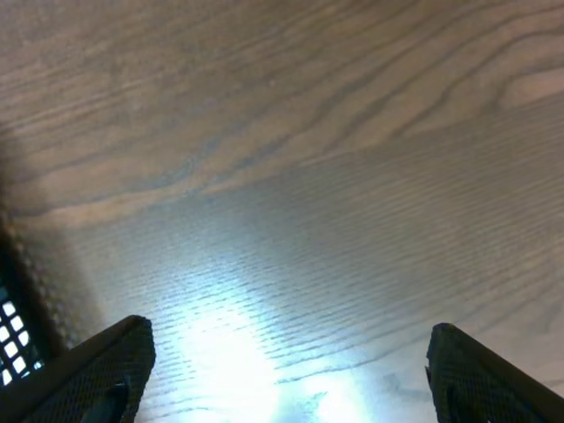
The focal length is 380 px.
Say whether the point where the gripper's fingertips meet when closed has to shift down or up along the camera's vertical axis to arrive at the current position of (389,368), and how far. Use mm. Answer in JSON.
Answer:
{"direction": "down", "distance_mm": 92}

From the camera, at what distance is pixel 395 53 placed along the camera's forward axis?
25.7cm

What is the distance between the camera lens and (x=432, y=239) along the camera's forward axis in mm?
282

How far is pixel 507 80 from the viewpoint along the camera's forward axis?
258 millimetres

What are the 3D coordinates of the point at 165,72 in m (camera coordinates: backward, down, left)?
(-0.263, -0.096, 0.080)

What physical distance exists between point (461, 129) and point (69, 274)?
0.31 metres

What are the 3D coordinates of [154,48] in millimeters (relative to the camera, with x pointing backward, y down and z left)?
(-260, -111, 87)

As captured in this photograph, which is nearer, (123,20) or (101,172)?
(123,20)

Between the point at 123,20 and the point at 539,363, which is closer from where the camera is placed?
the point at 123,20

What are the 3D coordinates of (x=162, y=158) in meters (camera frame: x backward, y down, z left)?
(-0.275, -0.038, 0.085)

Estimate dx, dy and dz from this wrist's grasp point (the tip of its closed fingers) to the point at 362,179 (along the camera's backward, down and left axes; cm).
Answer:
(-17.9, -5.8, -5.7)

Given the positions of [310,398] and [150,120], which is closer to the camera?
[150,120]

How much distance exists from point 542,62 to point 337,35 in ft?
0.47

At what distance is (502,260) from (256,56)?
23.4cm

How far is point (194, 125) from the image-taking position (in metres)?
0.27

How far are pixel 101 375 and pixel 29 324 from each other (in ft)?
0.88

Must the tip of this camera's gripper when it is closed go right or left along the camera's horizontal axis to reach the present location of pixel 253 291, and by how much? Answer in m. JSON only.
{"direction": "left", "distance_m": 0.023}

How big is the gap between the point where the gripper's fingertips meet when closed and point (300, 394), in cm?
24.5

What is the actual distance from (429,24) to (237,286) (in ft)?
0.75

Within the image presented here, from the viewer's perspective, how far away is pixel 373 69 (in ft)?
0.85

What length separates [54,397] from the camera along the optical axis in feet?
0.20

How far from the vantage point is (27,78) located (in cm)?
26.6

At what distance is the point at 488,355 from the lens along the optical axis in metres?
0.07

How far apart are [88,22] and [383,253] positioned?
10.33 inches

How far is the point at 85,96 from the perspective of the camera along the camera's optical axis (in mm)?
267
